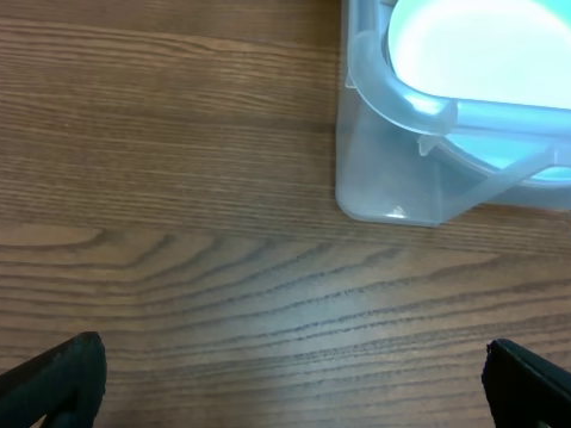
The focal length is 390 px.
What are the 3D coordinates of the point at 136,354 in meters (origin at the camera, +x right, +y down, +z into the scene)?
(-0.081, 0.076, 0.211)

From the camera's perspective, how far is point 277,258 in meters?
0.236

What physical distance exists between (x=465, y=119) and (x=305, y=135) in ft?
0.518

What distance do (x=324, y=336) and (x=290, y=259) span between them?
0.050 m

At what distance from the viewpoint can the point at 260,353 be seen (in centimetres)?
21.5

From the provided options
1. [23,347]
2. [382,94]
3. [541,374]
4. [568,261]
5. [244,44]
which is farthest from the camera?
[244,44]

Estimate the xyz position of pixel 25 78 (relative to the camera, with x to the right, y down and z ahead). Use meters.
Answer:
(-0.181, -0.095, 0.274)

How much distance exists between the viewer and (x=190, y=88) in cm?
28.0

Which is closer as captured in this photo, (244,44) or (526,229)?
(526,229)

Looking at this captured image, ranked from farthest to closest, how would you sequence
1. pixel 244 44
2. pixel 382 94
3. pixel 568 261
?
pixel 244 44, pixel 568 261, pixel 382 94

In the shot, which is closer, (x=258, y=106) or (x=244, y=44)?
(x=258, y=106)

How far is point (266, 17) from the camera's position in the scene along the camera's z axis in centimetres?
31.1

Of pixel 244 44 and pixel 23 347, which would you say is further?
pixel 244 44

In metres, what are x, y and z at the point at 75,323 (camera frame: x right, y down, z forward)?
(-0.115, 0.060, 0.216)

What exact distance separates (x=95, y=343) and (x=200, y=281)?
0.447 feet

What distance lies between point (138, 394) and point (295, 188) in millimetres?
148

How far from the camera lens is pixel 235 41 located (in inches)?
11.77

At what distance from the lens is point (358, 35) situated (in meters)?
0.130

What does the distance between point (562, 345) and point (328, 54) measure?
255 mm

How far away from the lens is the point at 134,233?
23.7 cm

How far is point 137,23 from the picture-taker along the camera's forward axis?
0.983 feet

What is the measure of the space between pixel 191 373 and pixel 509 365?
17.0cm

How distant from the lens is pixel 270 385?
209 mm
